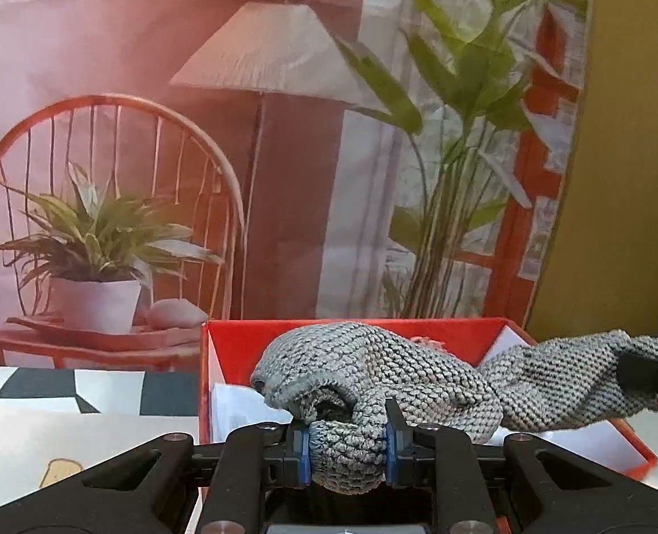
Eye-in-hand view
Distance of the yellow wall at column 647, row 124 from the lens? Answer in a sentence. Along the camera's viewing axis, the yellow wall at column 647, row 124 is 21.4 inches out.
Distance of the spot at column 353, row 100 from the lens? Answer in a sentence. Along the camera's viewing axis, the spot at column 353, row 100 is 20.8 inches out.
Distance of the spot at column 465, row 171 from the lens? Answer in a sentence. Along the camera's viewing axis, the spot at column 465, row 171 is 23.5 inches out.
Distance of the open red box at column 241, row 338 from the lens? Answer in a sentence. Along the camera's viewing axis, the open red box at column 241, row 338 is 13.8 inches out.
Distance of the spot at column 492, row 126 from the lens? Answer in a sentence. Along the camera's viewing axis, the spot at column 492, row 126 is 22.7 inches out.
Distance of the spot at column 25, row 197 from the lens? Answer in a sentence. Along the camera's viewing axis, the spot at column 25, row 197 is 18.3 inches out.
